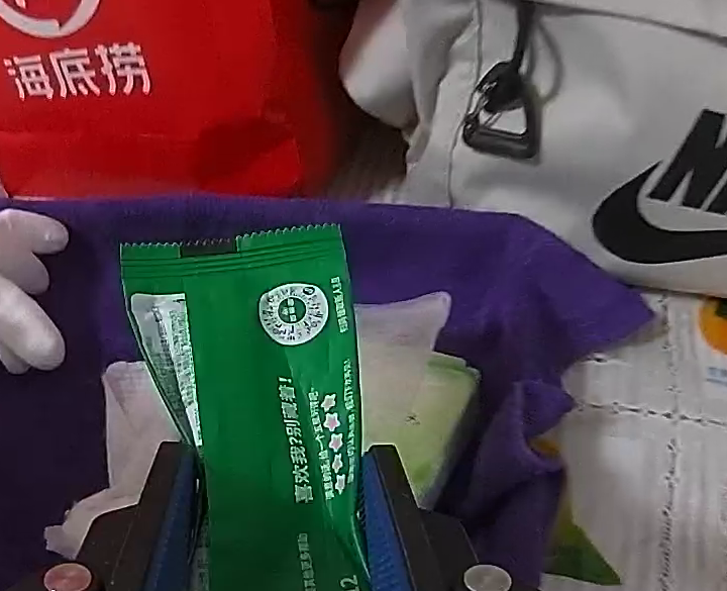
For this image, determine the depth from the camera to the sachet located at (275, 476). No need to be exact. around 11 centimeters
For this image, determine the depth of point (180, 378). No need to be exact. around 12 centimeters
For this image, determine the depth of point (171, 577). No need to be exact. around 8 centimeters
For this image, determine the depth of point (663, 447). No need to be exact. around 22 centimeters
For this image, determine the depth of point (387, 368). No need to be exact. around 20 centimeters
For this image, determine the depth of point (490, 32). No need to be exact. around 23 centimeters
